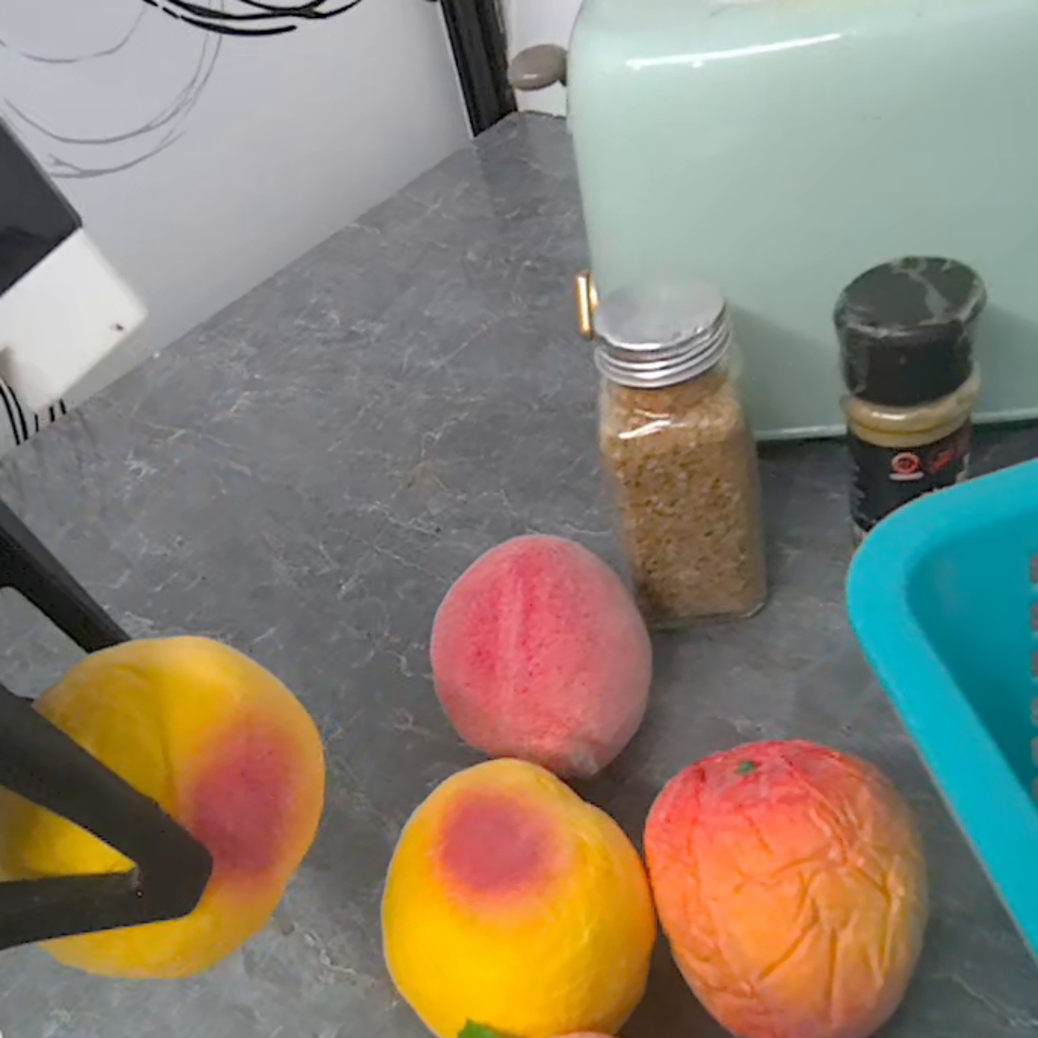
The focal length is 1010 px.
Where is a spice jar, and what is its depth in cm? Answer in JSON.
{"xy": [670, 411], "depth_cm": 32.7}
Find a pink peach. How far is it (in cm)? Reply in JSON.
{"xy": [538, 632], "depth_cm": 31.0}
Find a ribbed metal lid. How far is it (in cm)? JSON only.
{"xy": [661, 322], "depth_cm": 31.7}
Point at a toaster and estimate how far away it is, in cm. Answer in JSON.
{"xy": [1013, 109], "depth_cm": 31.4}
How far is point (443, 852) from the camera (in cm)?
26.7
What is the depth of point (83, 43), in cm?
64.1
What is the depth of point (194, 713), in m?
0.238
